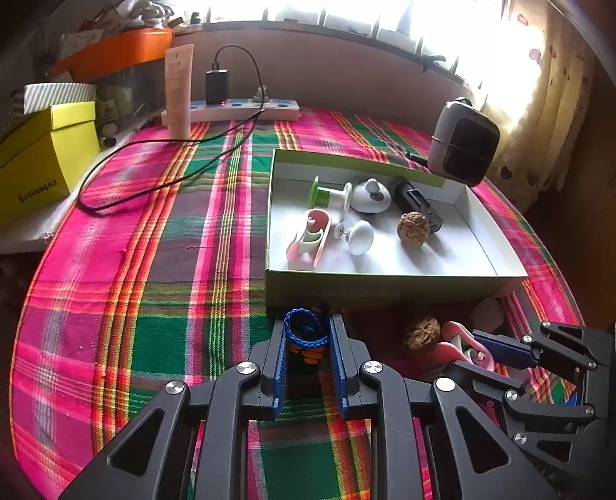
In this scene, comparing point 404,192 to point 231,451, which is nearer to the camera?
point 231,451

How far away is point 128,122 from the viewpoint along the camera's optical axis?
31.5cm

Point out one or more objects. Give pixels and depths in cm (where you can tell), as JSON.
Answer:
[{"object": "plaid tablecloth", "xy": [154, 292], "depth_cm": 13.4}, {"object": "open green box", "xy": [385, 287], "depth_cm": 13.3}, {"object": "black cable", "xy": [162, 169]}, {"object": "blue braided cord", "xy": [306, 331]}]

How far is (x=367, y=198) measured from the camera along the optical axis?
20.6 centimetres

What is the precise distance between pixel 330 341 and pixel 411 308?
0.273 feet

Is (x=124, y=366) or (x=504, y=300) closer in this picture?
(x=124, y=366)

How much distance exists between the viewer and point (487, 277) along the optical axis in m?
0.142

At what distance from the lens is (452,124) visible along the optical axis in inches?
9.98

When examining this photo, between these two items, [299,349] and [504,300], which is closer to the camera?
[299,349]

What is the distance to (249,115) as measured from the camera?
0.346m

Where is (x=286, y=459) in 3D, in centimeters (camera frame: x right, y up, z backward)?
(-1.1, -10.0, -8.9)

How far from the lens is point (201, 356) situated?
0.116m

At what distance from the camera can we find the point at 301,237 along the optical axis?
159mm

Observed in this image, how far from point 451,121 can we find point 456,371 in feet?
1.066

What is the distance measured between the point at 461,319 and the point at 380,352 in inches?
3.22

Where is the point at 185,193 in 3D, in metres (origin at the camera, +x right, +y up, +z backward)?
(-0.118, 0.066, -0.201)

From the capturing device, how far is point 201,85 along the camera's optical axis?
0.413m

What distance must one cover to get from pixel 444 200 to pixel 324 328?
0.249m
